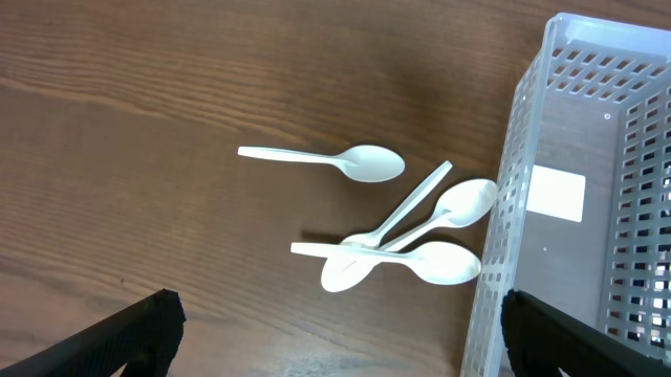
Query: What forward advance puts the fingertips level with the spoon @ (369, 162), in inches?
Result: Approx. 9.4 inches.
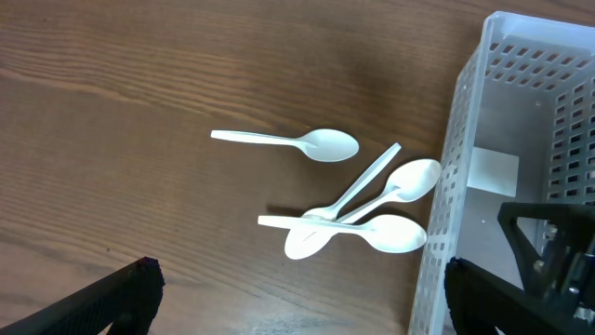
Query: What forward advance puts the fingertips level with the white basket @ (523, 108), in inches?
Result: Approx. 10.2 inches.
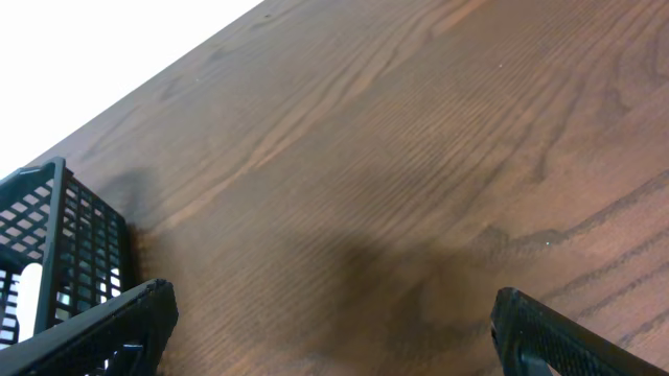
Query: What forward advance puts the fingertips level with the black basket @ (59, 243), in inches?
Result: Approx. 4.8 inches.
